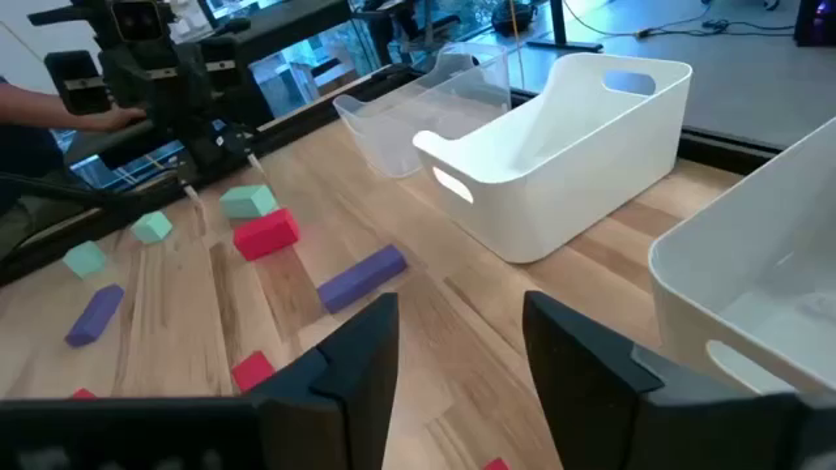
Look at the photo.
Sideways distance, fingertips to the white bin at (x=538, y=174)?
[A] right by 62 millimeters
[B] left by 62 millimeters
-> [A]
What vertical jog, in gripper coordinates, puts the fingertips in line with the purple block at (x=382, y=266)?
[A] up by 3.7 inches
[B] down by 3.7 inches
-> [B]
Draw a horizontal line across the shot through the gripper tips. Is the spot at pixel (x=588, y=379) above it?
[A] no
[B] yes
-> [A]
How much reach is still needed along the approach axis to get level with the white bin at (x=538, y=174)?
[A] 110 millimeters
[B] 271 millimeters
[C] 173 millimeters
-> [C]
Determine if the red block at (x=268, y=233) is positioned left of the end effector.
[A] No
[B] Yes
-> [B]
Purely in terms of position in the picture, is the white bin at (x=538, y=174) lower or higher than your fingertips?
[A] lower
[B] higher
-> [B]
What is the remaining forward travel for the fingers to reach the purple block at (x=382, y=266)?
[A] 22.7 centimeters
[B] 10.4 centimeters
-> [A]
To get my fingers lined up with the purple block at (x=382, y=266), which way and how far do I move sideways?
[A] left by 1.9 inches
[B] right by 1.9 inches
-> [A]
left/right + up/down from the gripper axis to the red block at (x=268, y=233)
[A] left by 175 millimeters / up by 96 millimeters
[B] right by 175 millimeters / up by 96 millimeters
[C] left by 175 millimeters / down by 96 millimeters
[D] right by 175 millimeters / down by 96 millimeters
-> [C]
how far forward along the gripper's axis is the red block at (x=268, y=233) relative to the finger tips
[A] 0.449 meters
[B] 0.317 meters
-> [B]
